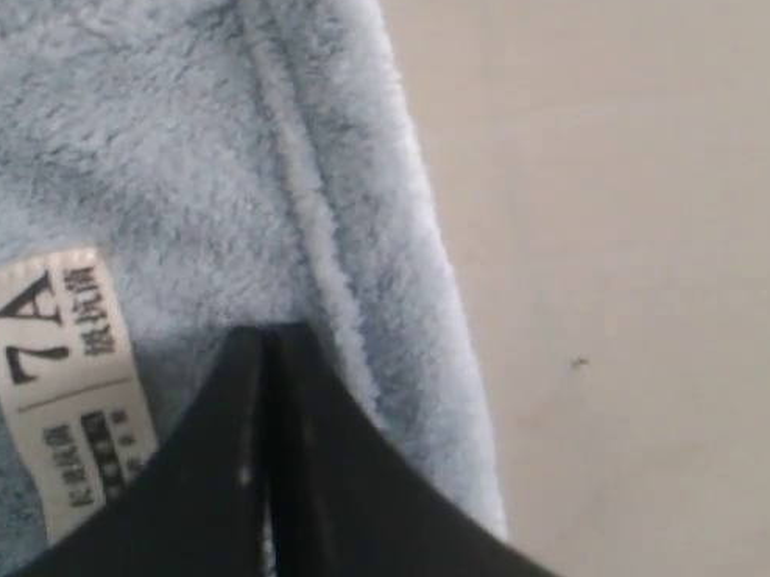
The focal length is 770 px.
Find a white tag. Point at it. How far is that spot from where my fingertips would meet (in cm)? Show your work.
Where the fingertips would meet: at (275, 389), depth ≈ 12.0 cm
White tag: at (70, 387), depth ≈ 11.3 cm
Ahead = object depth - fingertip depth = 11.3 - 12.0 = -0.7 cm
Right of the fingertips ≈ -3.0 cm
Down from the fingertips ≈ -0.2 cm
Total distance = sqrt(ahead^2 + right^2 + down^2) = sqrt((-0.7)^2 + (-3.0)^2 + (-0.2)^2) = 3.1 cm
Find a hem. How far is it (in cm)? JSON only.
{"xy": [314, 211], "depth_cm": 11.1}
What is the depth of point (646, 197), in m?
0.110
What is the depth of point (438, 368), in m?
0.111
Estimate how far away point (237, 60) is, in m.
0.111
